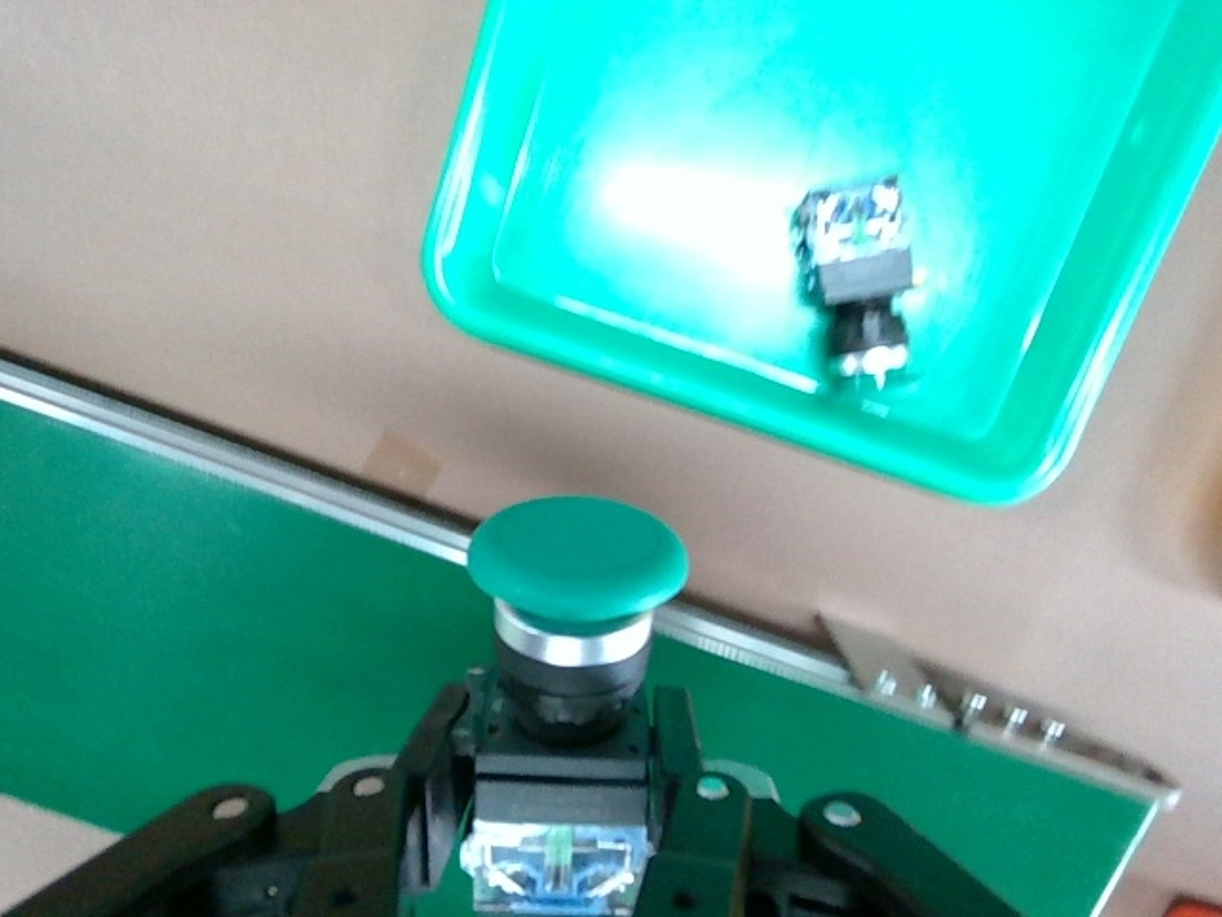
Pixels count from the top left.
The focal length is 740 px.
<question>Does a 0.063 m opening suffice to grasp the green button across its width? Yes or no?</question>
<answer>Yes.</answer>
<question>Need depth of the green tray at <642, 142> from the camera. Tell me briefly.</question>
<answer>In this image, the depth of the green tray at <642, 142> is roughly 0.283 m.</answer>
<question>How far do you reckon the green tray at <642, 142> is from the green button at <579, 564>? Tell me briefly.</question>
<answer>From the green tray at <642, 142> to the green button at <579, 564> it is 0.203 m.</answer>
